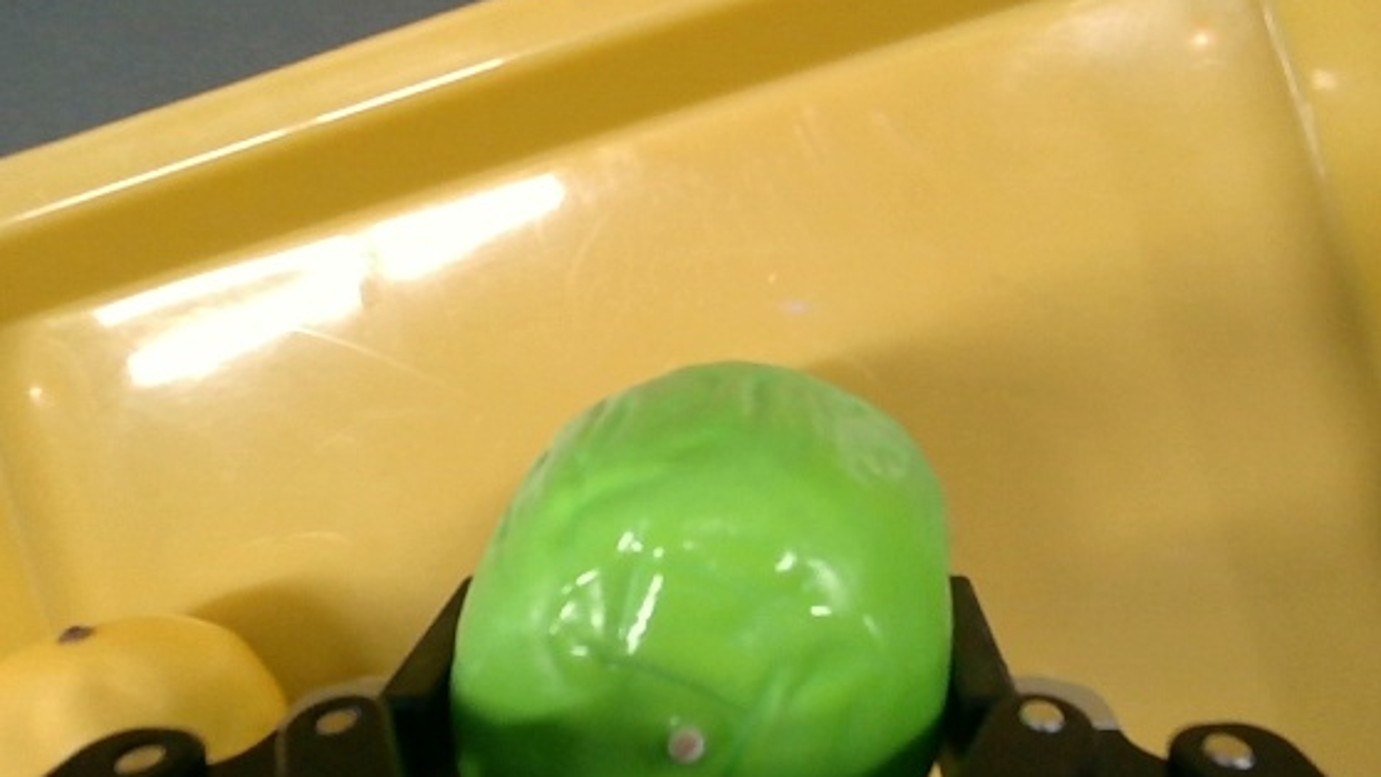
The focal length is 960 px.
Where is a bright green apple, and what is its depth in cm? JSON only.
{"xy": [699, 627], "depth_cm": 10.4}
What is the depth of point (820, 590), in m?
0.106
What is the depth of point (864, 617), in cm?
10.7
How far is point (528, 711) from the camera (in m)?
0.107
